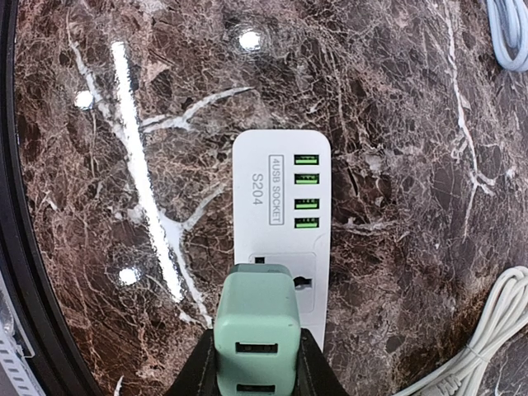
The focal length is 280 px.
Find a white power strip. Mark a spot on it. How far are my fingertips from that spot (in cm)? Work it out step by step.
Where the fingertips would meet: at (257, 342), depth ~ 9.4 cm
White power strip: at (281, 167), depth ~ 13.6 cm
Forward = object depth - fingertip depth = 13.6 - 9.4 = 4.2 cm
Right of the fingertips ~ 1.2 cm
Down from the fingertips ~ -6.7 cm
Straight-line distance = sqrt(forward**2 + right**2 + down**2) = sqrt(4.2**2 + 1.2**2 + (-6.7)**2) = 8.0 cm
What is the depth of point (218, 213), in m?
0.167
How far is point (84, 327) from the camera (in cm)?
17.2
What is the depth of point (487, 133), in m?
0.166
